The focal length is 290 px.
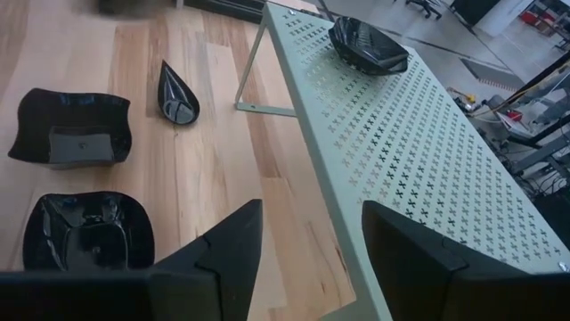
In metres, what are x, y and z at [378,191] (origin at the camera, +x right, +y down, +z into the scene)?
(0.064, 0.020, 0.202)

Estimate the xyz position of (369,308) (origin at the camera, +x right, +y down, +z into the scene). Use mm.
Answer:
(44, 77, 152)

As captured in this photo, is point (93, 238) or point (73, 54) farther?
point (73, 54)

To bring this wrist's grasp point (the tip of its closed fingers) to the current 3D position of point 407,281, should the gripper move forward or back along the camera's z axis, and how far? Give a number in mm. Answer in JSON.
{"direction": "back", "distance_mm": 34}

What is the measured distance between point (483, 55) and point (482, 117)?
1.784m

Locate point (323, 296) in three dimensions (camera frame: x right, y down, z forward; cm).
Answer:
(3.9, 14.0, 30.4)

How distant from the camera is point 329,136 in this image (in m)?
0.217

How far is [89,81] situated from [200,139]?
149mm

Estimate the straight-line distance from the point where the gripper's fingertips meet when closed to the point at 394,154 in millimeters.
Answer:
151

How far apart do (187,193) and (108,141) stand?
101 millimetres

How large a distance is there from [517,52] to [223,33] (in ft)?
19.672

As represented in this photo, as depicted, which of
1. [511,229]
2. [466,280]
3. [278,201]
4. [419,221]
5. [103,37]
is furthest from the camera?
[103,37]

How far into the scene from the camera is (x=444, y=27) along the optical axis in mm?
4319

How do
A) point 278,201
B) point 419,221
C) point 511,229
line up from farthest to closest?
point 278,201 > point 511,229 > point 419,221

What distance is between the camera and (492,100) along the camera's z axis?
132.24 inches

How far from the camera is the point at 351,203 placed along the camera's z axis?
0.184 metres

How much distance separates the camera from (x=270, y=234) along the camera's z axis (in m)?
0.323

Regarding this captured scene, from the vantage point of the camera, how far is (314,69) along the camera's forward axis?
0.268 m

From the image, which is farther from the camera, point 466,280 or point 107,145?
point 107,145

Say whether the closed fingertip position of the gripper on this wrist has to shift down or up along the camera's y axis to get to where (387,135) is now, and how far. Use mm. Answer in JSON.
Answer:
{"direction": "up", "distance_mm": 42}

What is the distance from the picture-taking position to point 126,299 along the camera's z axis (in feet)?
0.118

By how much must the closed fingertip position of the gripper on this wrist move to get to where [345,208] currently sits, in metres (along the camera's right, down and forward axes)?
(0.026, 0.010, 0.071)

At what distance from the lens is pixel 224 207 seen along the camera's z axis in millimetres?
321

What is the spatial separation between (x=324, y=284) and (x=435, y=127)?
0.663 ft

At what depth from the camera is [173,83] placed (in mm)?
375

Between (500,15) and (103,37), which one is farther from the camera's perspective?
(500,15)

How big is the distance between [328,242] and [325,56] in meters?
0.210
